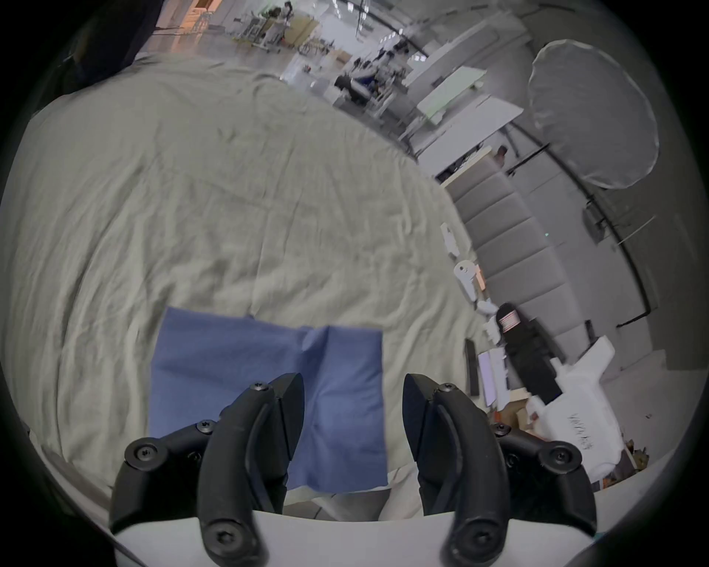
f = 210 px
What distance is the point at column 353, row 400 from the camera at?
239 mm

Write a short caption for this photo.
A black robot gripper hovers over a piece of blue cloth on a wrinkled, pale green sheet in a large indoor space.

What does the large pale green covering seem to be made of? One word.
fabric

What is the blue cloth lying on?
a pale green sheet

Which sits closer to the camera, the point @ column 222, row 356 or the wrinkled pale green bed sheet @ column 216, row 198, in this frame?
The point @ column 222, row 356

